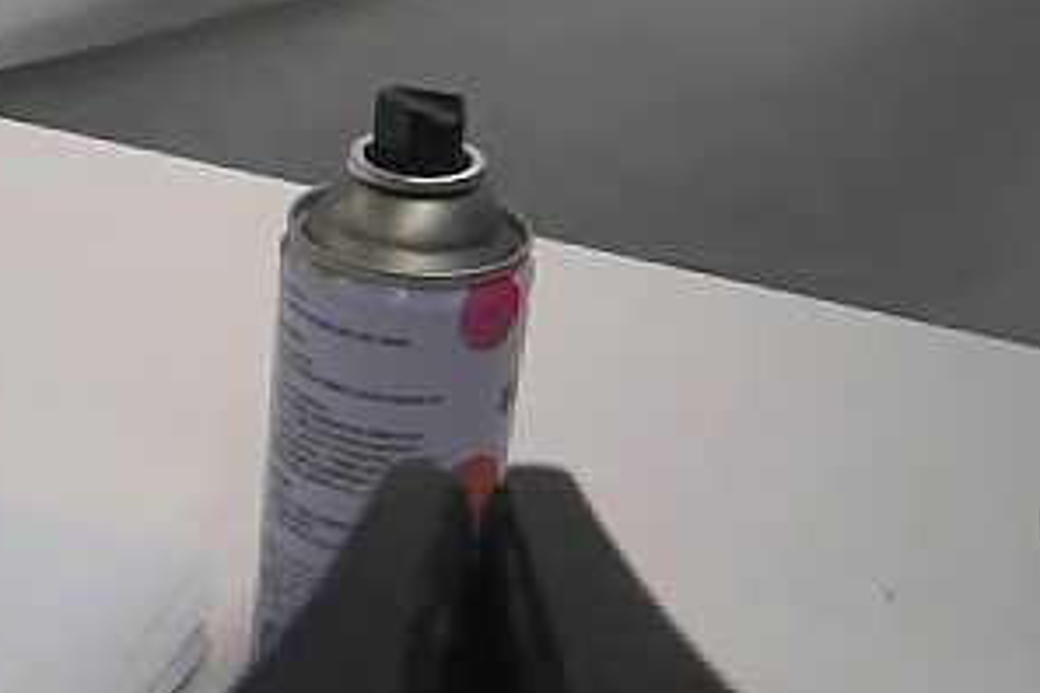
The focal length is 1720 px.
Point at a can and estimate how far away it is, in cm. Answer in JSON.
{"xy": [376, 393], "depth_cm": 39.0}
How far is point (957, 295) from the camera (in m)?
1.00
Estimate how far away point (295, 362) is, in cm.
40.1
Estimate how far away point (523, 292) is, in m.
0.40
